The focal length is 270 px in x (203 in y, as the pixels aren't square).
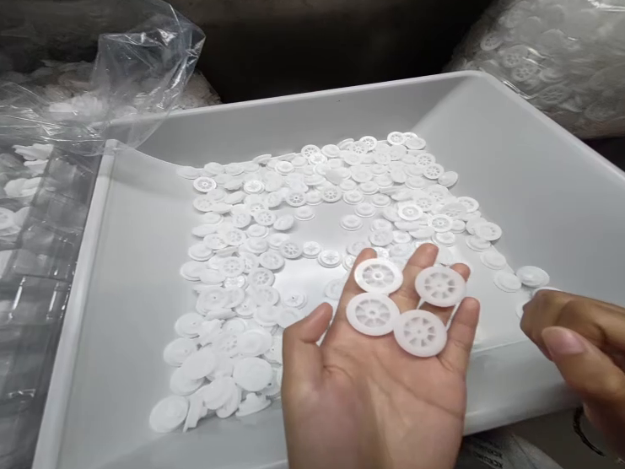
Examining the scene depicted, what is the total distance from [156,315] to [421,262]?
0.230 m

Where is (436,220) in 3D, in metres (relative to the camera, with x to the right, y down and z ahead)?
(0.144, -0.022, 0.314)

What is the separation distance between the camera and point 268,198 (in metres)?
0.343

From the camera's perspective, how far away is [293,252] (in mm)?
304

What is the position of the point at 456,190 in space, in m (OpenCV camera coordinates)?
(0.185, -0.076, 0.341)

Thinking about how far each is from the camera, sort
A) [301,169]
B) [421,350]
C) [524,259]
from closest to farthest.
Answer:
[421,350]
[524,259]
[301,169]

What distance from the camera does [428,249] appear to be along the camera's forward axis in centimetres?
16.7

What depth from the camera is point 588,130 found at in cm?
32.9

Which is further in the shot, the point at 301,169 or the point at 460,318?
the point at 301,169

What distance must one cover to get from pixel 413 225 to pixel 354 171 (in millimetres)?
123

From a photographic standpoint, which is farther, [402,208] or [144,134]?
[402,208]

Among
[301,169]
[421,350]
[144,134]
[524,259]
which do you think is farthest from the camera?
[301,169]

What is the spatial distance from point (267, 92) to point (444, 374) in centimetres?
61.1

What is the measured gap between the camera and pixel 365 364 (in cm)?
14.1

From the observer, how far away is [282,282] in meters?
0.295

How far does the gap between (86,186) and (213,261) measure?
16.0 centimetres

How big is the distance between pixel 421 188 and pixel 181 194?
306mm

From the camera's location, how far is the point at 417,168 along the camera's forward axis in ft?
1.190

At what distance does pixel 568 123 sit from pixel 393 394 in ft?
1.449

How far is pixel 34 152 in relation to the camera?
0.256 m

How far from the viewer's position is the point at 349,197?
344 mm

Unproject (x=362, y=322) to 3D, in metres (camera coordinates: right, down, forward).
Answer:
(0.027, 0.062, 0.150)
